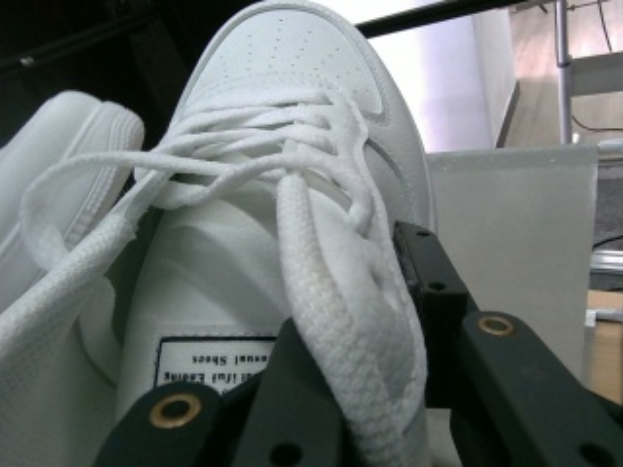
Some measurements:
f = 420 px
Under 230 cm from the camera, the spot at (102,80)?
yep
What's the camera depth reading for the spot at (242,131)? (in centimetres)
11.3 cm
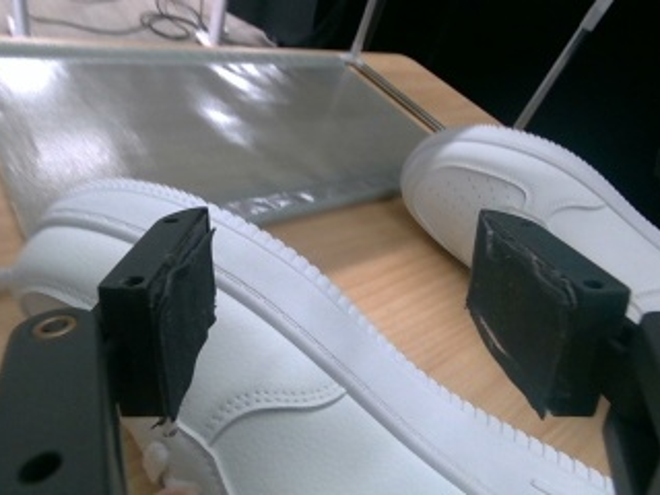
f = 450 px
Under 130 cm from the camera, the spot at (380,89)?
yep
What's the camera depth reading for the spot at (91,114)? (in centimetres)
34.4 cm
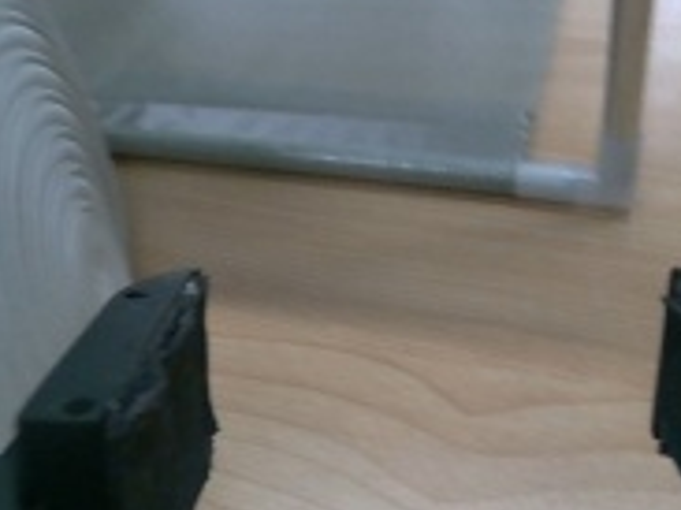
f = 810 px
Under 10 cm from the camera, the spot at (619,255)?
nope
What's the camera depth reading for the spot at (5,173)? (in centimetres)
17.2 cm
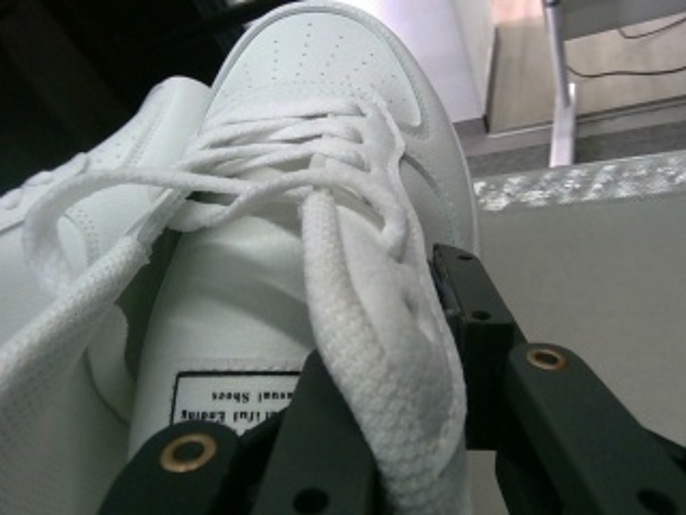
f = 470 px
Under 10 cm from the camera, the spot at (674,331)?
nope
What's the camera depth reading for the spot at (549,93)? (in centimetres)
172.5 cm
